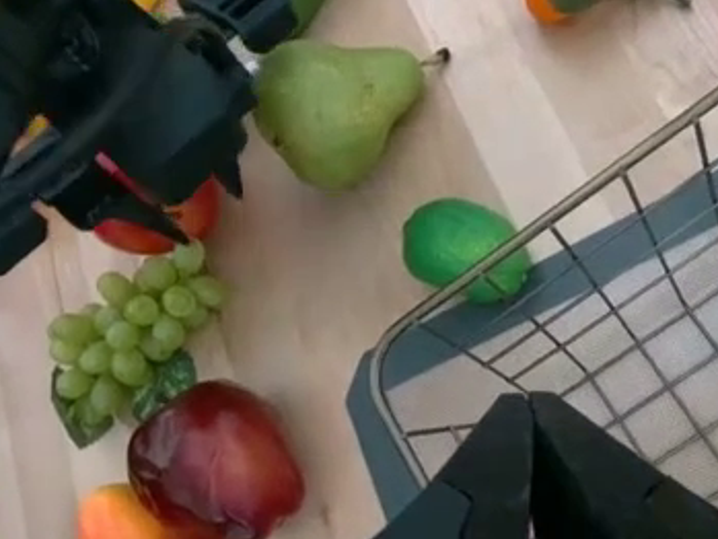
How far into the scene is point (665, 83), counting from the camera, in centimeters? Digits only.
32.7
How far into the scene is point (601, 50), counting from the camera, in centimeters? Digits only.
34.8
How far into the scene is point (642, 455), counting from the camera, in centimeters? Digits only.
29.1
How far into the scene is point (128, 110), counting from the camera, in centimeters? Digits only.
26.5
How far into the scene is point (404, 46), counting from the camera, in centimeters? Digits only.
40.9
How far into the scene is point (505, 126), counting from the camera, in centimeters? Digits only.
36.5
